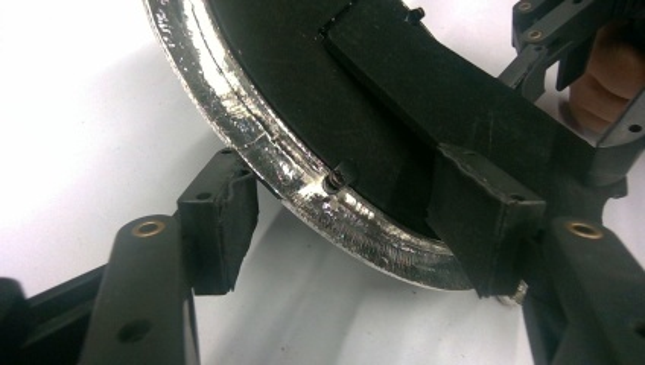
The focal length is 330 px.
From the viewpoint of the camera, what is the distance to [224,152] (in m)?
0.095

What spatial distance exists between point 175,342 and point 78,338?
1.17 inches

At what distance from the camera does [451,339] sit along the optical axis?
11.6cm

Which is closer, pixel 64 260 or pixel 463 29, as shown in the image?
pixel 64 260

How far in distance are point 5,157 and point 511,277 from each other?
6.40 inches

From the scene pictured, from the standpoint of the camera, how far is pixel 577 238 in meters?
0.065

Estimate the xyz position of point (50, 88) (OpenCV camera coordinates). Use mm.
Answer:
(-112, -39, 135)

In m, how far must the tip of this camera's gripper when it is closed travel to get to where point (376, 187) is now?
0.017

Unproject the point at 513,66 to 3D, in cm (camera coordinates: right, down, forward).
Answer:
(8.0, -4.9, 13.8)

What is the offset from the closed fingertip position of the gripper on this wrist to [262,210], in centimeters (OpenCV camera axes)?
(-2.8, 1.5, 1.9)

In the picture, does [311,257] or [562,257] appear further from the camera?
[311,257]

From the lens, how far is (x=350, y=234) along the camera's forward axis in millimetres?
92

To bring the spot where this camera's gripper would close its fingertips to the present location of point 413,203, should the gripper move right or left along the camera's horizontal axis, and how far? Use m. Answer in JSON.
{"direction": "right", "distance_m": 0.023}

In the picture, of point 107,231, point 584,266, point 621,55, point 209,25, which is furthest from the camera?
point 621,55

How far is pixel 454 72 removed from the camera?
12.0 cm

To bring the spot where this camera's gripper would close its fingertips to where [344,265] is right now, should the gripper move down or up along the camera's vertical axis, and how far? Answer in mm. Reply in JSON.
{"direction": "down", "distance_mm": 35}

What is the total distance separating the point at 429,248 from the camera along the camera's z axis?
99mm

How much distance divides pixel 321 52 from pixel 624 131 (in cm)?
10.1

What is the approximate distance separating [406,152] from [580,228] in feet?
0.159

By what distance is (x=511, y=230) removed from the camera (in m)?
0.073

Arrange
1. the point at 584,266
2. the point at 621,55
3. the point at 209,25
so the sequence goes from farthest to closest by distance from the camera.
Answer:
the point at 621,55
the point at 209,25
the point at 584,266

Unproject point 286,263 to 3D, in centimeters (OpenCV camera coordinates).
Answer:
(-1.3, 2.9, 11.7)

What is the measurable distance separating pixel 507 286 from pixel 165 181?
0.380ft

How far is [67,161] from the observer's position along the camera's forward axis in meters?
0.119

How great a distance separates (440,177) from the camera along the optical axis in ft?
0.309

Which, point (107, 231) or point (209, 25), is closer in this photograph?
point (209, 25)

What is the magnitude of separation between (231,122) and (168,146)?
0.197ft
